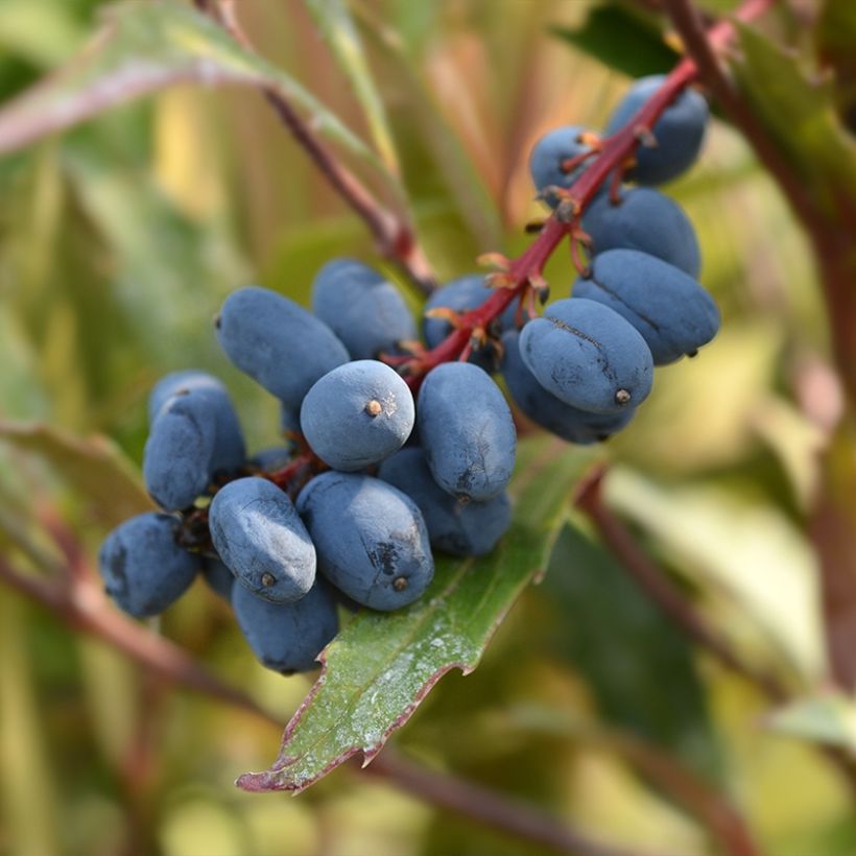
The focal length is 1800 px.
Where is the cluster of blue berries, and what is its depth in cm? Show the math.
Position in the image: (391, 434)
Opposite edges: (120, 605), (688, 226)
Size in pixels = √((688 − 120)² + (605 − 226)²) = 683 px
Real size ≈ 5.9 cm
Distance = focal length × real size / size in pixels = 1800 × 5.9 / 683 = 15.5 cm
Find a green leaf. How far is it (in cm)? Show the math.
Position in the image: (423, 634)
Opposite edges: (257, 790), (592, 455)
Size in pixels = √((592 − 257)² + (790 − 455)²) = 474 px
Real size ≈ 4.0 cm
Distance = focal length × real size / size in pixels = 1800 × 4.0 / 474 = 15.2 cm
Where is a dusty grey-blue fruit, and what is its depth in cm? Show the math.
Position in the image: (652, 302)
Opposite edges: (592, 263), (711, 338)
Size in pixels = √((711 − 592)² + (338 − 263)²) = 141 px
Real size ≈ 1.2 cm
Distance = focal length × real size / size in pixels = 1800 × 1.2 / 141 = 15.3 cm
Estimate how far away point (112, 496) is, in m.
0.193
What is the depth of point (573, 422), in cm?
16.1
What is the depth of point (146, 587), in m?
0.157
